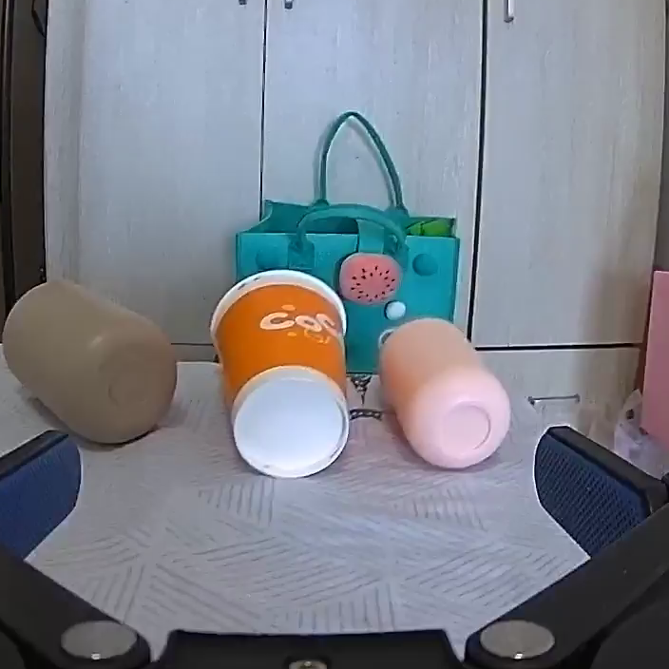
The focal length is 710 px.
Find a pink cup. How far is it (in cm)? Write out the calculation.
Position in the image: (445, 393)
Edge pixels: (398, 425), (481, 363)
Span in pixels = √((481 − 398)² + (425 − 363)²) = 104 px
True span ≈ 5.6 cm
Distance from the camera = focal length × true span ÷ span in pixels = 710 × 5.6 ÷ 104 = 38.2 cm
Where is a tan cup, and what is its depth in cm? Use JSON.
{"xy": [93, 362], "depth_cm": 36.0}
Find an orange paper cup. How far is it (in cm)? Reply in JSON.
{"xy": [288, 374], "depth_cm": 34.9}
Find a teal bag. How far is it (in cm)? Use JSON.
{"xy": [345, 259], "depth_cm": 90.9}
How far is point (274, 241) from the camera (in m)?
0.919
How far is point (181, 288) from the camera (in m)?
1.129
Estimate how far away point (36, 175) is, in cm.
112.3
